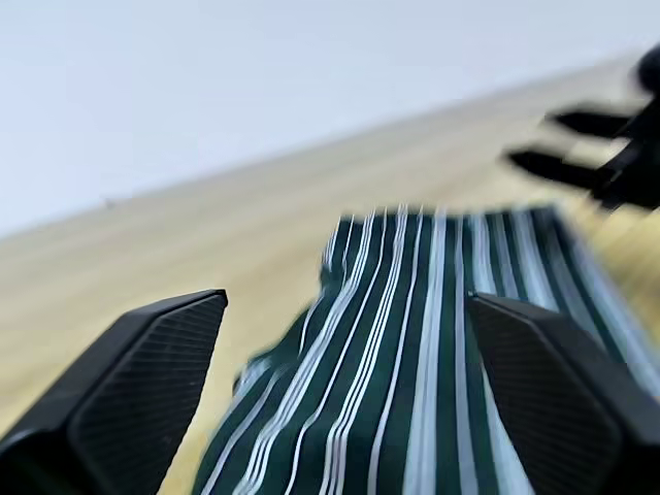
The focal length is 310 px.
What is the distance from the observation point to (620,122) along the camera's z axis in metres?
0.228

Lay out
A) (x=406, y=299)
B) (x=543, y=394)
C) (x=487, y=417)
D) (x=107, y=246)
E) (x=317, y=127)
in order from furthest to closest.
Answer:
(x=317, y=127), (x=107, y=246), (x=406, y=299), (x=487, y=417), (x=543, y=394)

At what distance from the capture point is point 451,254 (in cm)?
29.7

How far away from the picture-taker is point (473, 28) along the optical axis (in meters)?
0.654

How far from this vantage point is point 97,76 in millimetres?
458

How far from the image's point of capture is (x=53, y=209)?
0.514m

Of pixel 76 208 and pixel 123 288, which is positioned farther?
pixel 76 208

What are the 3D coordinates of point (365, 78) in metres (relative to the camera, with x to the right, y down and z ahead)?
(0.064, -0.393, 0.648)

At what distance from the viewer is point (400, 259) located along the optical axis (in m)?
0.298

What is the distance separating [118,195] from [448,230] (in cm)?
55.9

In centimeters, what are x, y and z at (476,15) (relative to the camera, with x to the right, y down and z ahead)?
(29.5, -52.5, 64.7)

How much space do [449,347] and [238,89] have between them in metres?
0.561

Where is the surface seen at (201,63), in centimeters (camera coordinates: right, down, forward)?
(-21.8, -33.5, 51.1)

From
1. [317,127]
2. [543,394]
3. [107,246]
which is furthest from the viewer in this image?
[317,127]

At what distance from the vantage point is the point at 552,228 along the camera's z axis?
31.0 centimetres

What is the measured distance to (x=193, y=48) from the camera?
19.51 inches

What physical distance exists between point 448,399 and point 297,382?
0.096 meters

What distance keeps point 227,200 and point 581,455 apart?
20.28 inches

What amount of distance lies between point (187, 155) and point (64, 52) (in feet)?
0.675

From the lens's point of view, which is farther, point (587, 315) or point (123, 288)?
point (123, 288)

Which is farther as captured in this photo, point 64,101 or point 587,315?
point 64,101

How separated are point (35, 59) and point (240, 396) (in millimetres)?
552

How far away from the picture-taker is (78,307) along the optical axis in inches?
12.57
